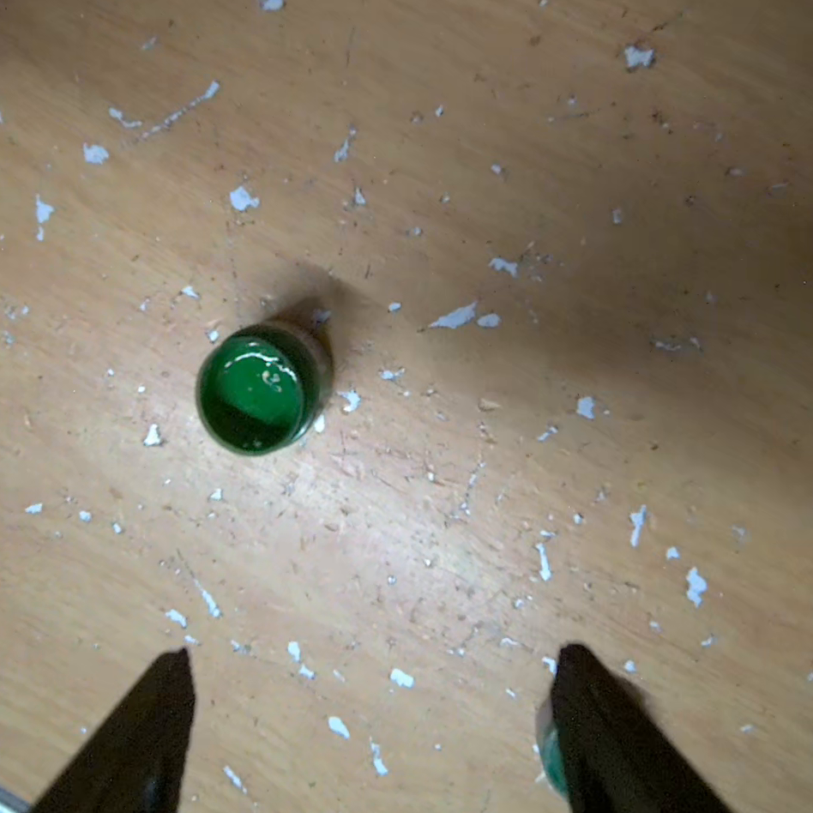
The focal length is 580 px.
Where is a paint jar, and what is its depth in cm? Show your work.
Pixel: (264, 376)
Endpoints: (222, 444), (302, 328)
Apparent size = √((302 - 222)² + (444 - 328)²) = 141 px
Real size ≈ 3.6 cm
Depth = focal length · real size / apparent size = 580 · 3.6 / 141 = 14.8 cm
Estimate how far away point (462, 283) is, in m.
0.170
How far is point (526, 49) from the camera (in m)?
0.158
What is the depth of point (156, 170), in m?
0.178
